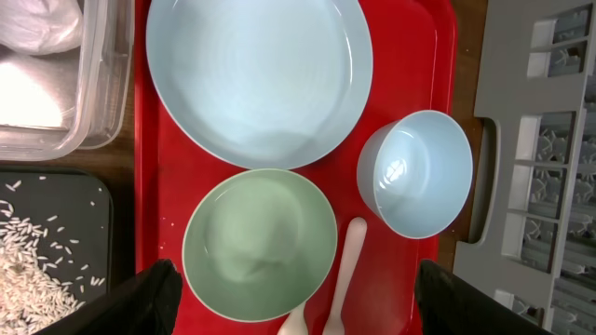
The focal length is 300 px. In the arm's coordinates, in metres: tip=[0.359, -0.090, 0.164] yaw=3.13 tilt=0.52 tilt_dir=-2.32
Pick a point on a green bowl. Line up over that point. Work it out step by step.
Green bowl: pixel (259, 245)
Going straight down, the gripper lands at: (225, 193)
Offset right in the image: about 0.030 m
Offset up in the image: about -0.050 m
Image right, in the arm's axes = (cos(yaw), sin(yaw)) = (cos(3.13), sin(3.13)) = (-1.000, 0.012)
Image up, in the arm's axes = (-sin(yaw), cos(yaw)) = (-0.012, -1.000)
Move = offset right * image right + offset up * image up = 0.030 * (-1.000, 0.012) + (-0.050) * (-0.012, -1.000) = (-0.029, 0.050) m
New position = tip + move = (0.359, -0.090) + (-0.029, 0.050) = (0.330, -0.040) m
Length of the move = sqrt((-0.029)^2 + 0.050^2) = 0.058 m
Already lined up (within 0.02 m)? 0.058 >= 0.02, so no
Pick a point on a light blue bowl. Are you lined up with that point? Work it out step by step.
Light blue bowl: pixel (414, 162)
Going straight down, the gripper lands at: (225, 193)
Offset right in the image: about 0.200 m
Offset up in the image: about 0.023 m
Image right, in the arm's axes = (cos(yaw), sin(yaw)) = (cos(3.13), sin(3.13)) = (-1.000, 0.012)
Image up, in the arm's axes = (-sin(yaw), cos(yaw)) = (-0.012, -1.000)
Move = offset right * image right + offset up * image up = 0.200 * (-1.000, 0.012) + 0.023 * (-0.012, -1.000) = (-0.200, -0.021) m
New position = tip + move = (0.359, -0.090) + (-0.200, -0.021) = (0.159, -0.111) m
Length of the move = sqrt((-0.200)^2 + (-0.021)^2) = 0.201 m
Lined up (within 0.02 m)? 0.201 >= 0.02, so no
